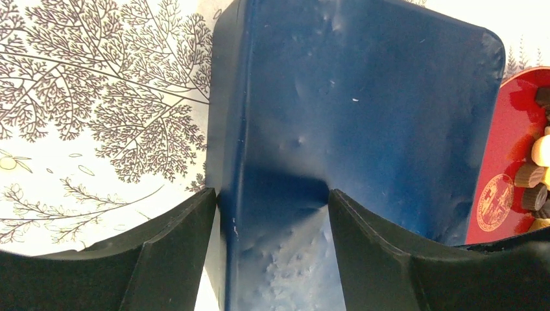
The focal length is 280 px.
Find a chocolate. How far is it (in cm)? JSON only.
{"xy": [535, 194], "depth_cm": 32.6}
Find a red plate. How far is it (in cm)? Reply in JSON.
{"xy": [501, 220], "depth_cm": 32.6}
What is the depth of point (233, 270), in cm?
13.7
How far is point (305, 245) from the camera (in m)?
0.149
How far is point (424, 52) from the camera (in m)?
0.158
